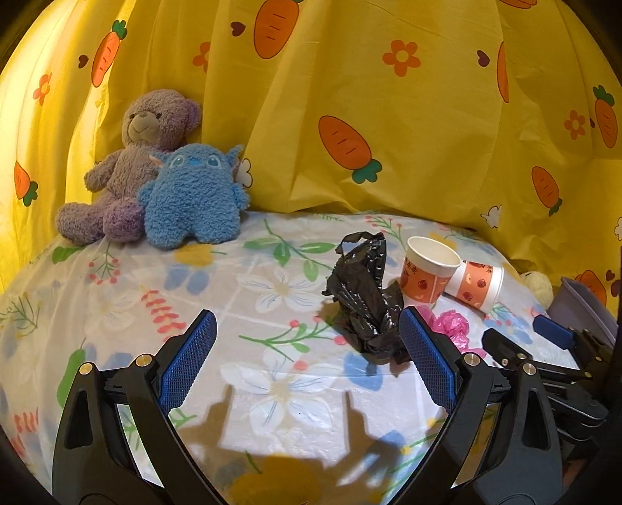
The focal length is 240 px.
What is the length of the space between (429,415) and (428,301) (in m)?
0.14

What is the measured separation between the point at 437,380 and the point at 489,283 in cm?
26.0

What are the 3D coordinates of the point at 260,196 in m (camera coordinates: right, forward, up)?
(-0.087, 0.420, 0.093)

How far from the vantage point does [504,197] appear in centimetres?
37.0

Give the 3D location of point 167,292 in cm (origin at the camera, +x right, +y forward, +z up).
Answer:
(-17.7, 25.7, -5.7)

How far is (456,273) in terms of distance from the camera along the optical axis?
0.910ft

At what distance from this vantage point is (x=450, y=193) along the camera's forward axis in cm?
40.0

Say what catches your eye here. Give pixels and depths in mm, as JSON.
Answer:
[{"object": "tipped cup", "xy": [476, 286], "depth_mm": 254}, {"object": "upright cup", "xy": [430, 270], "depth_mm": 230}, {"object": "pink bag", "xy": [451, 326], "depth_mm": 187}, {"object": "black bag", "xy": [367, 299], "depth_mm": 200}]

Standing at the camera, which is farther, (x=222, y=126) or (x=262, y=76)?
(x=222, y=126)

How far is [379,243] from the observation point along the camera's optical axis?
213 mm

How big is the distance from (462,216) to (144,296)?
0.58 metres

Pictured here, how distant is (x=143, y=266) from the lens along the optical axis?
0.28m

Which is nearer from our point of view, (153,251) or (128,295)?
(128,295)

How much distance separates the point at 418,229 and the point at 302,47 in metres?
0.39

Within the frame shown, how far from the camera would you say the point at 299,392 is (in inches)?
6.97

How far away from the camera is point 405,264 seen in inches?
10.45

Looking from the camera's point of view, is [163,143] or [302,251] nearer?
[302,251]

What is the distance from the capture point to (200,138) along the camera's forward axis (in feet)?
1.45
